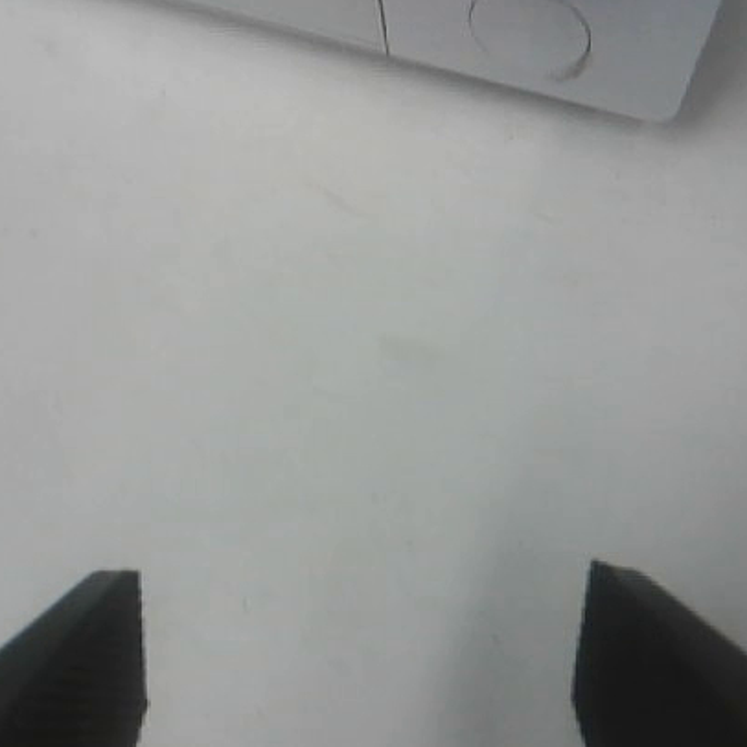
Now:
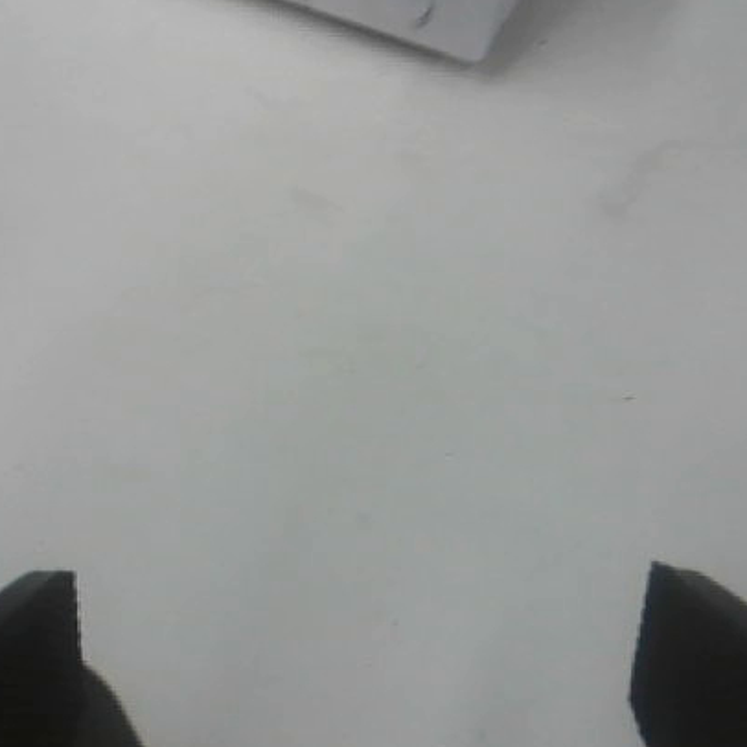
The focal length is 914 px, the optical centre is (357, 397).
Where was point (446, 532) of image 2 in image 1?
out of view
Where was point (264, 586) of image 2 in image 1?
out of view
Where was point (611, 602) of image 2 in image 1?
out of view
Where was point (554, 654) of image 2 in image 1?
out of view
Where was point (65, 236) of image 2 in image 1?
[110, 406]
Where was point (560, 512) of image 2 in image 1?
out of view
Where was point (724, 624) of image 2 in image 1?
on the gripper
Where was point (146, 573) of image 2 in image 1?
out of view
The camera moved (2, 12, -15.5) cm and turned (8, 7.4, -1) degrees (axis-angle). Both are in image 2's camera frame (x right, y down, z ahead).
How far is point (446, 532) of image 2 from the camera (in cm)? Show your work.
Match in image 1: out of view, so can't triangulate
Depth by eye ≈ 38.2 cm
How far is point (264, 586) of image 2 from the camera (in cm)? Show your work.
Match in image 1: out of view, so can't triangulate
Depth by eye ≈ 37.2 cm
